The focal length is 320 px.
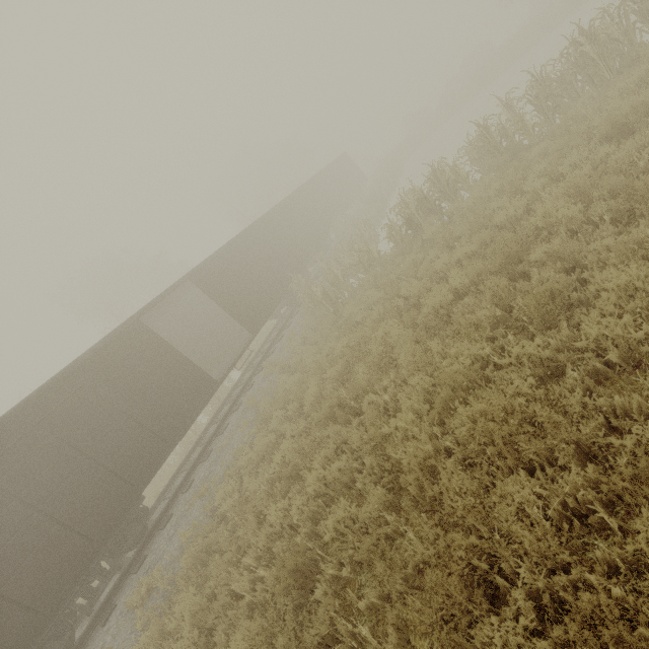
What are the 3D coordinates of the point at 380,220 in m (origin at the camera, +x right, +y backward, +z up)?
(3.79, -21.86, 7.00)

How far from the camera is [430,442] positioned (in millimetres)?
4223

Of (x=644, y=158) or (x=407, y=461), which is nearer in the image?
(x=407, y=461)

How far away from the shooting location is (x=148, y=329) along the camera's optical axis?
10.8 meters

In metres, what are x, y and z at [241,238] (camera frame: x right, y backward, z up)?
(-4.11, -16.16, 4.27)

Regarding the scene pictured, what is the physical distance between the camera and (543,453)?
331 cm

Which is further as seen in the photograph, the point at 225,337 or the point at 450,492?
the point at 225,337

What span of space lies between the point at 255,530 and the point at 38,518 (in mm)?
5027

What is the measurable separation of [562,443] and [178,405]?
32.9ft

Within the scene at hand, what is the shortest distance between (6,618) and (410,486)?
8336 millimetres

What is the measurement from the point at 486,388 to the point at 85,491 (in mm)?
9272

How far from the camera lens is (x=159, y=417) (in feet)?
32.0

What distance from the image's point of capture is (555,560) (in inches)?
109

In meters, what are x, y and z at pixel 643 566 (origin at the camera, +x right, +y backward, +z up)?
(2.33, -2.37, -1.77)

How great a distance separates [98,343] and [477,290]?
10184 mm

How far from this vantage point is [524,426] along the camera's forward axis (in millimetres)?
3545

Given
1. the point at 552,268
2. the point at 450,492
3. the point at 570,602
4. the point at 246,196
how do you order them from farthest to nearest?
the point at 246,196
the point at 552,268
the point at 450,492
the point at 570,602

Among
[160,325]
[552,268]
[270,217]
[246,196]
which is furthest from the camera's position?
[246,196]

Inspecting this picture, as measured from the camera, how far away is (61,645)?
6.88m

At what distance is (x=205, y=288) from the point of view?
13.2 meters

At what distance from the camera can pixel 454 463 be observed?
12.5 ft
